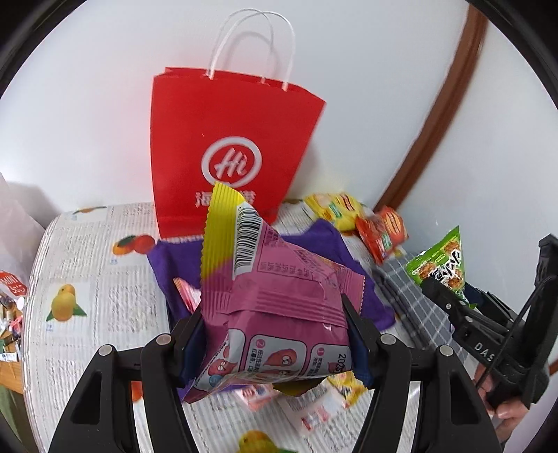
(1) Which one is closer to the lens, the purple cloth bin seen at (174, 265) or the green bag seen at (442, 265), in this image? Return JSON.
Solution: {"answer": "green bag"}
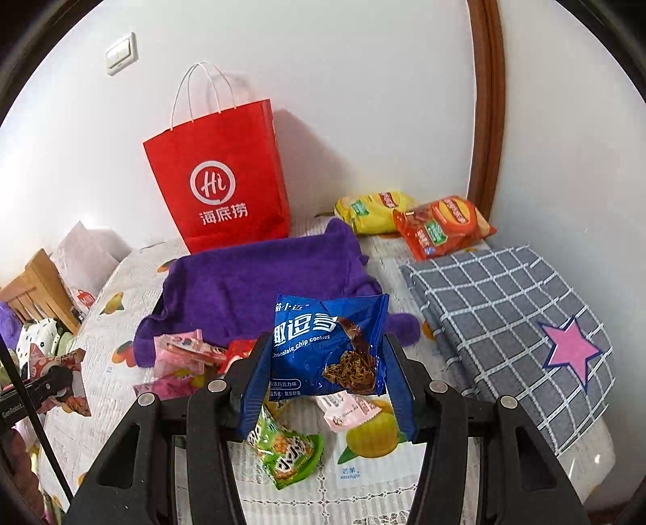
(2) Which one is closer to the lens, the red paper bag seen at (226, 182) or the spot at (283, 211), in this image? Return JSON.
Solution: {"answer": "red paper bag seen at (226, 182)"}
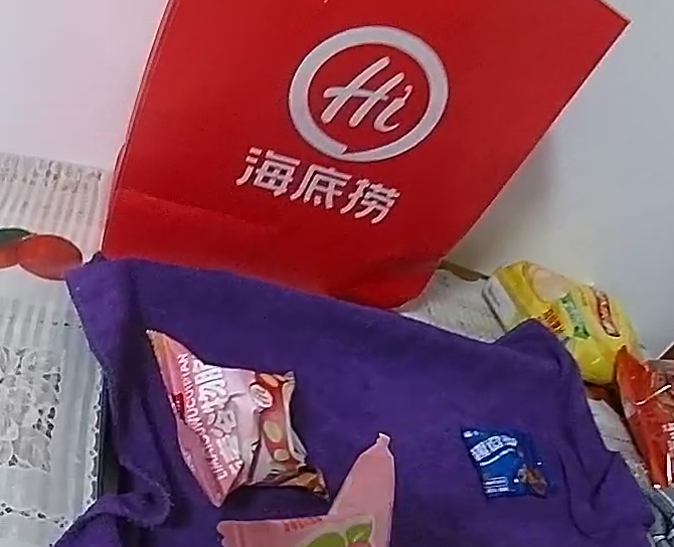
(3) Which one is closer to the lens, the spot at (435, 39) or the spot at (127, 486), in this image? Return JSON.
Solution: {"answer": "spot at (127, 486)"}
